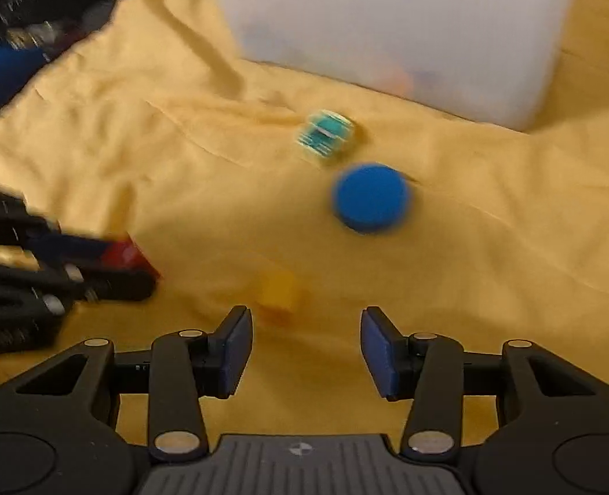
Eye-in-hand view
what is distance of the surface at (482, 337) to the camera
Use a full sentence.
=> The surface at (482, 337) lies at roughly 16.9 centimetres from the camera.
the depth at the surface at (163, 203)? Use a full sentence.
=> The image puts the surface at (163, 203) at a depth of 23.6 centimetres.
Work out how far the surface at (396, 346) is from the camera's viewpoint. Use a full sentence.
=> The distance between the lens and the surface at (396, 346) is 10.5 centimetres.
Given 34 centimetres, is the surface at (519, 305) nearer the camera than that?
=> Yes.
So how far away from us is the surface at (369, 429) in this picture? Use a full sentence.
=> Measured from the camera, the surface at (369, 429) is 15.6 centimetres away.
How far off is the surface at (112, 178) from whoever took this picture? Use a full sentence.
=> In camera coordinates, the surface at (112, 178) has a depth of 24.8 centimetres.
